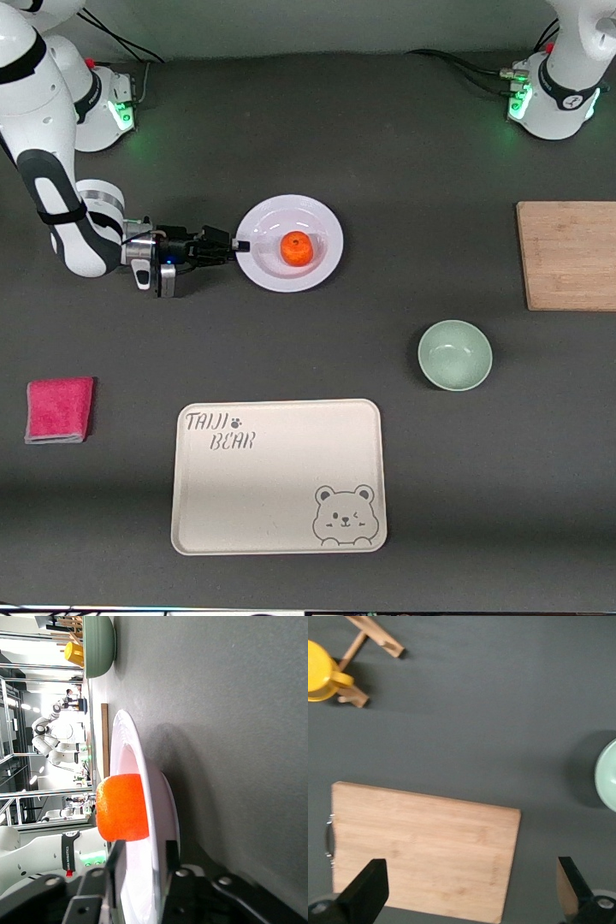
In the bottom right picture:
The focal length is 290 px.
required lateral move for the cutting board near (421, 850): left
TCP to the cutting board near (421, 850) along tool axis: 34.8 centimetres
